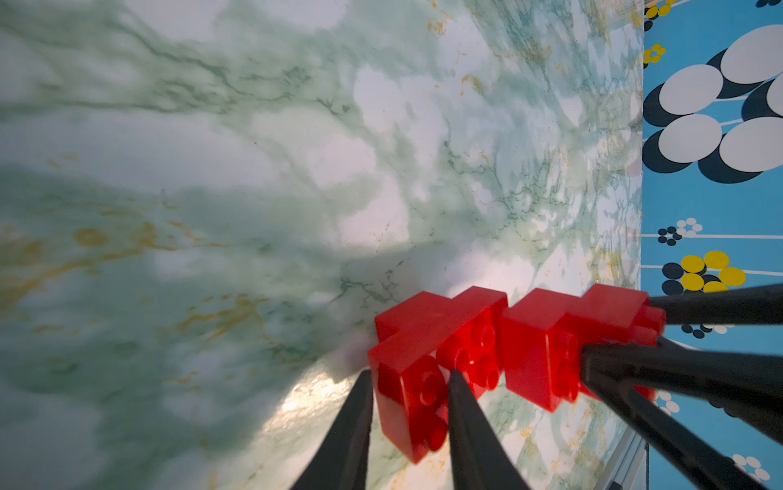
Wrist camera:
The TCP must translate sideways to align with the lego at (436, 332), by 1.2 centimeters to the right.
